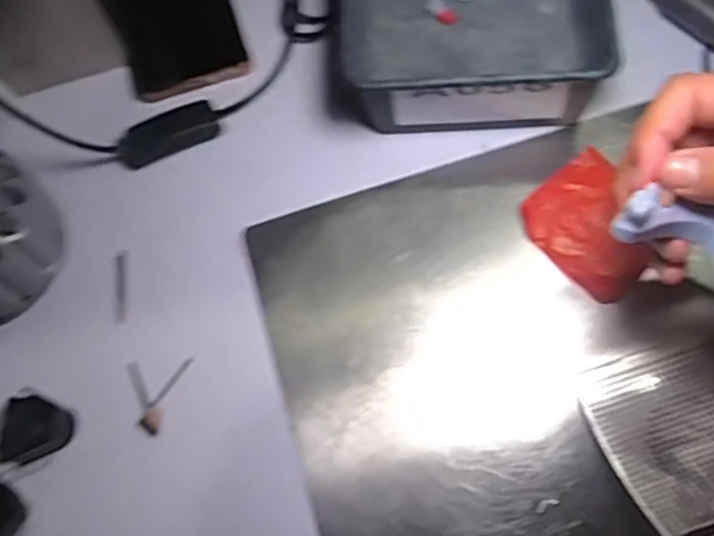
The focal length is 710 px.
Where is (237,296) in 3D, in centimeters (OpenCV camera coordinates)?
(-6.9, 1.6, 41.8)

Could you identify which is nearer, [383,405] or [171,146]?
[383,405]

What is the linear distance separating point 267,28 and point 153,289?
0.648 feet

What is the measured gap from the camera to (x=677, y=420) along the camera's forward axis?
13.76 inches

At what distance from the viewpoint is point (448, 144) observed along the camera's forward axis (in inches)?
17.25

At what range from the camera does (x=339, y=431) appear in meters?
0.38

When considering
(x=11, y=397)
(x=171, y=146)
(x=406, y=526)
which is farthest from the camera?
(x=171, y=146)

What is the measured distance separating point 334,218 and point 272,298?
0.06 metres

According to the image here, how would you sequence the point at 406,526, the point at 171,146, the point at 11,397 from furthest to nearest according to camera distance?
the point at 171,146, the point at 11,397, the point at 406,526

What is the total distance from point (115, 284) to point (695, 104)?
0.33 metres

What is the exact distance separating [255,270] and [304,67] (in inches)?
5.49

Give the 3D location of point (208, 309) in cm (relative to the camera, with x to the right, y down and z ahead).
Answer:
(-8.6, 2.4, 41.8)

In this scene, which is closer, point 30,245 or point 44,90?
point 30,245

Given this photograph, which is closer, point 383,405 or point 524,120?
point 383,405

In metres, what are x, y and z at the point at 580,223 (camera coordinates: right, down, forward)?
(0.131, -0.026, 0.407)

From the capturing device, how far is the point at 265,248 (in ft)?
1.41

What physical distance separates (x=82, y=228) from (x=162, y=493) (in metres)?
0.17

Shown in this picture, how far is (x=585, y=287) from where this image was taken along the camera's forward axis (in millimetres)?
392

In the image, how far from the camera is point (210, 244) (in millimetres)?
432

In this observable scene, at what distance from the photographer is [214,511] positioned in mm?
370

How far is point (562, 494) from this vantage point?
0.35 meters

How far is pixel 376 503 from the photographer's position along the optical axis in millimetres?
362

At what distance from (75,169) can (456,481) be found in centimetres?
30.3
